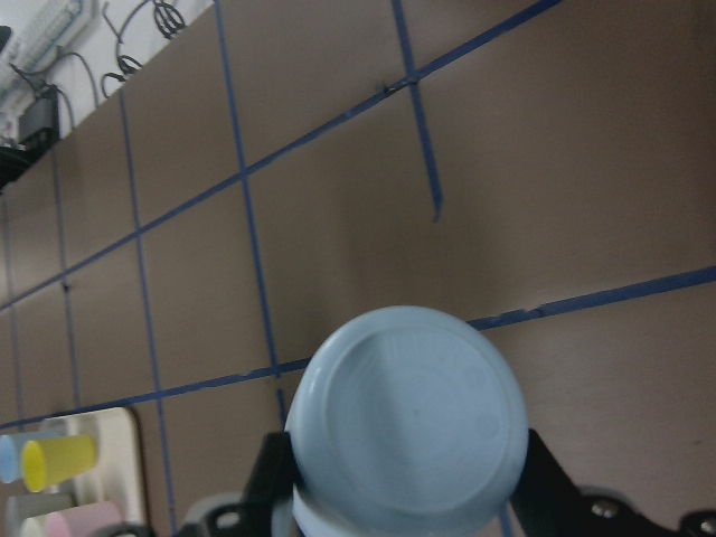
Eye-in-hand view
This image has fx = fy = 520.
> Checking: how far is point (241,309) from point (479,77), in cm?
36.2 cm
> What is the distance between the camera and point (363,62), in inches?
20.2 in
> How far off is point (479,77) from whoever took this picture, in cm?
44.4 cm
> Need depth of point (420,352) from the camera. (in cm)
13.6 cm
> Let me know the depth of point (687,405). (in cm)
35.3 cm
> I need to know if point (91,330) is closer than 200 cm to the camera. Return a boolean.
True
